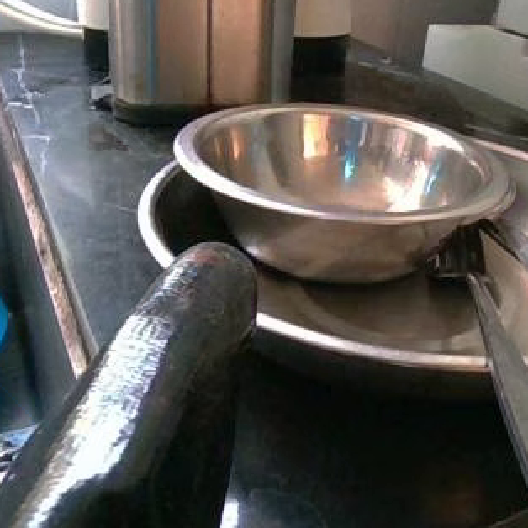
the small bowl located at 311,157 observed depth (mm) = 271
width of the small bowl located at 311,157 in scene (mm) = 100
